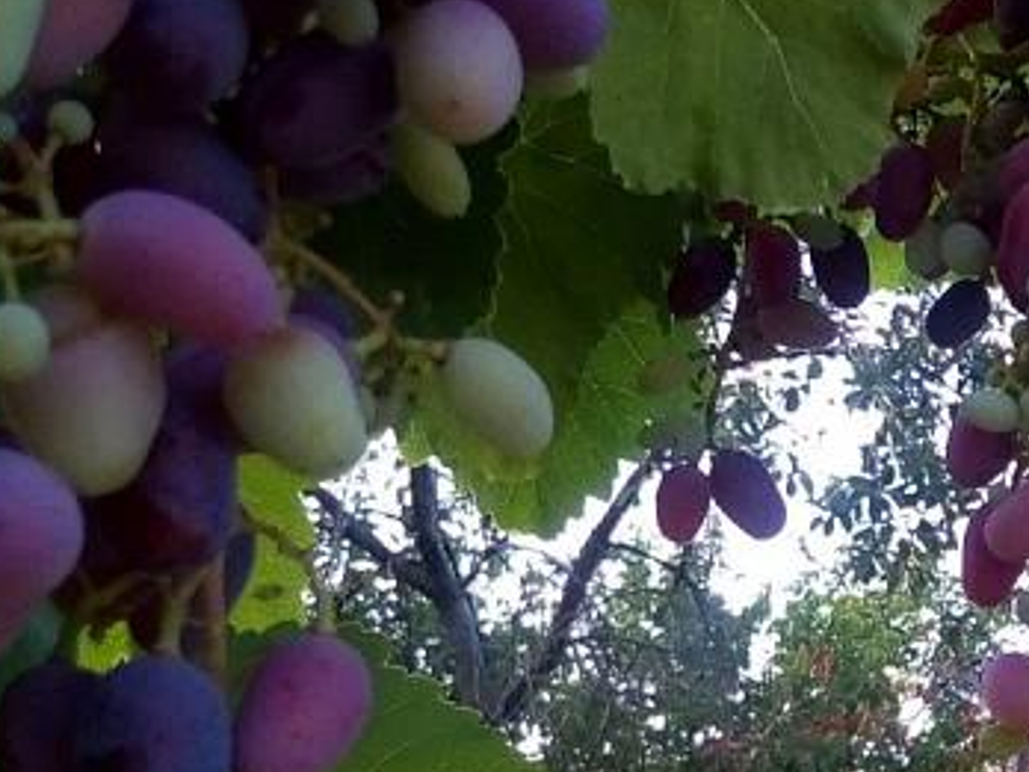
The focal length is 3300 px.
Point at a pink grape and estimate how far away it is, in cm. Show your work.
Location: (175, 267)
Edges: (84, 226), (279, 317)
Apparent size = sqrt((279 - 84)^2 + (317 - 226)^2) = 215 px
Actual size ≈ 2.5 cm
Distance = focal length * actual size / apparent size = 3300 * 2.5 / 215 = 38.4 cm
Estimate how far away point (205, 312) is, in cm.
37.9
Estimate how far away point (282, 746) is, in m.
0.392
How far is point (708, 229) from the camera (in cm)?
61.2
